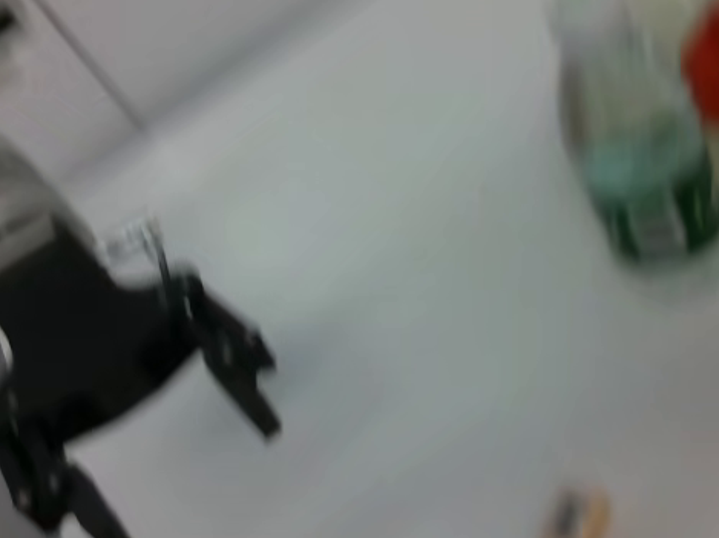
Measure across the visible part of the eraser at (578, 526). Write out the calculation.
True size ≈ 2.8 cm
Endpoints: (548, 515), (604, 537)
Size in the image = √((604 - 548)² + (537 - 515)²) = 60 px
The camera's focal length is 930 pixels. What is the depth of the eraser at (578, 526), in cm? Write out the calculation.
Distance from the camera = focal length × true size / size in the image = 930 × 2.8 / 60 = 43.4 cm
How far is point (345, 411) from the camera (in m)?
0.531
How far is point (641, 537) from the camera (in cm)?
40.6
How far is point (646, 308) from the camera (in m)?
0.491
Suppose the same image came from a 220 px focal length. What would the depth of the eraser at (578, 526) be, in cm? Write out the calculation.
Distance from the camera = focal length × true size / size in the image = 220 × 2.8 / 60 = 10.3 cm
